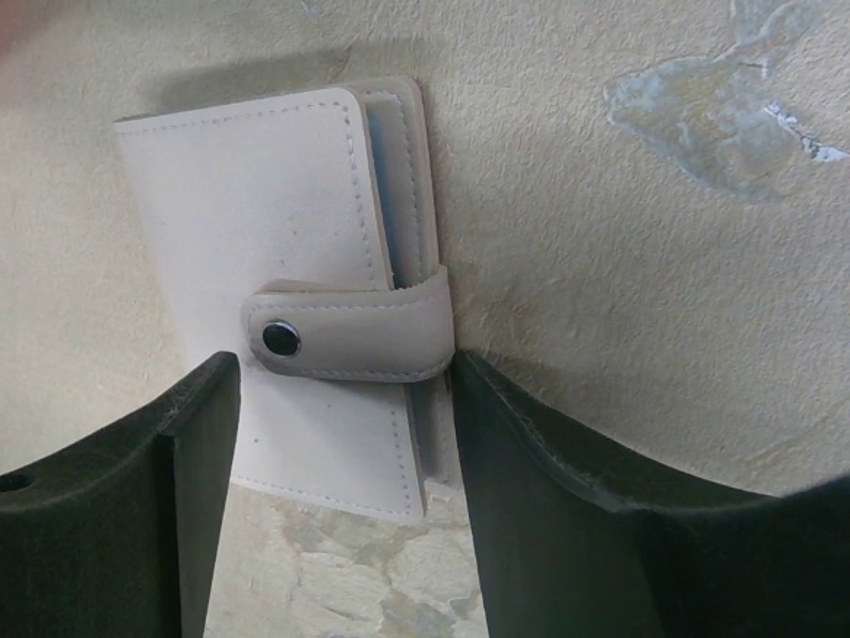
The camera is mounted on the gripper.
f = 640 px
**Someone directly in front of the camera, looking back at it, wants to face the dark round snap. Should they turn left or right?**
right

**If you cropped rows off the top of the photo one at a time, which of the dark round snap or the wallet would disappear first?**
the wallet

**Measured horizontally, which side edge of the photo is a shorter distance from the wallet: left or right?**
left

